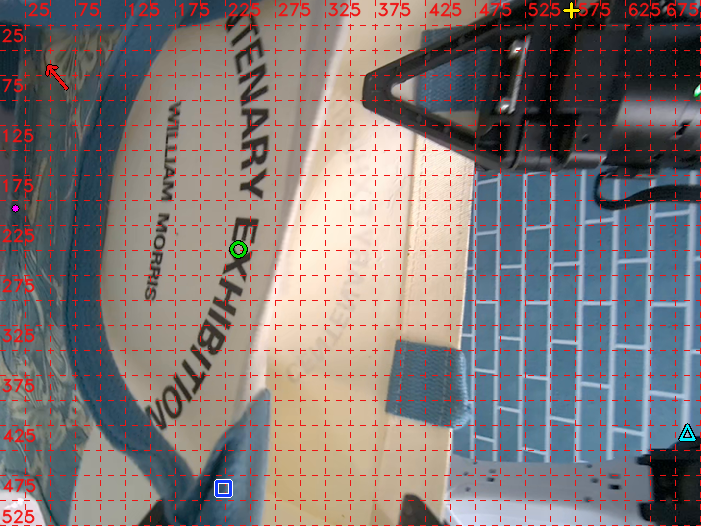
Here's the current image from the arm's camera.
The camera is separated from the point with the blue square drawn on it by 7.1 centimeters.
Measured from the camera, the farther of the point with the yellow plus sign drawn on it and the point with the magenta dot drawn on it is the point with the magenta dot drawn on it.
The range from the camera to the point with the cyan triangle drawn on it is 60.0 centimeters.
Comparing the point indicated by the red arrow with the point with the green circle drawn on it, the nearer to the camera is the point with the green circle drawn on it.
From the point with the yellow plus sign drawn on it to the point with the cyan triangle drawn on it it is 66.8 centimeters.
